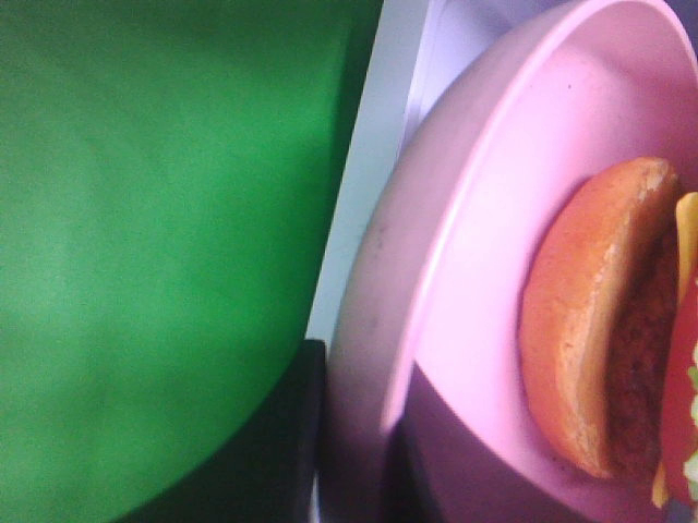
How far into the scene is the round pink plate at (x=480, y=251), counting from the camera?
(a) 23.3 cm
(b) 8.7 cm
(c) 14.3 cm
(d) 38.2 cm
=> (c)
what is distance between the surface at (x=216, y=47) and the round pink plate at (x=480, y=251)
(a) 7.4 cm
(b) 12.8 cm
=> (b)
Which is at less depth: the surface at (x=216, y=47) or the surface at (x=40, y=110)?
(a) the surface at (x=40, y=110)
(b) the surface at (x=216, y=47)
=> (a)
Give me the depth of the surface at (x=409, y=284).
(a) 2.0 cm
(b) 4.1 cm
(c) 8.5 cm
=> (c)
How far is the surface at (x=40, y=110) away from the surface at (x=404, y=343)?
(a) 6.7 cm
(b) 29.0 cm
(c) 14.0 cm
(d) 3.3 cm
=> (c)
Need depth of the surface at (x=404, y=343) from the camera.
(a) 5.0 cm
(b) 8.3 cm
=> (b)
